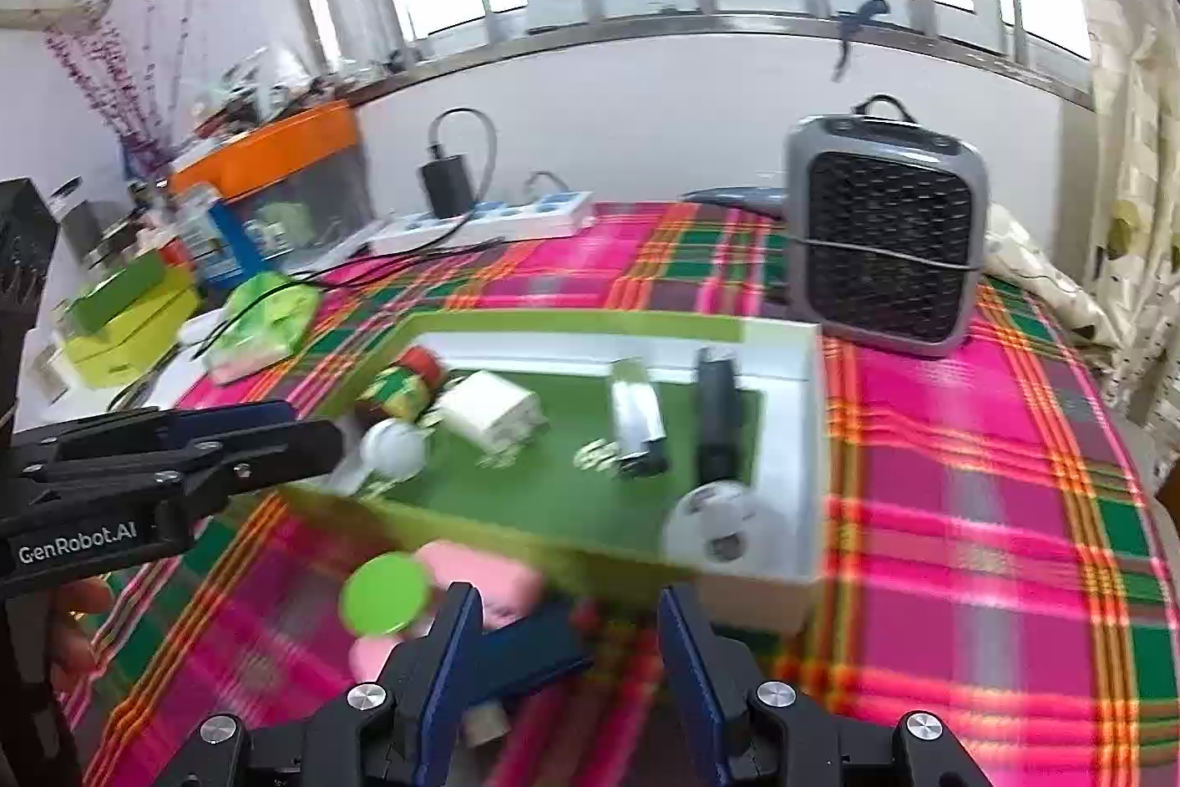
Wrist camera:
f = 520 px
[request] Width of the white charger block at (487,410) please.
[reply] roughly 1.9 inches
[request] What is the depth value of the white charger block at (487,410)?
[reply] roughly 9.5 inches
[request] Please report the distance between the lens and the grey fan heater.
[reply] roughly 7.5 inches
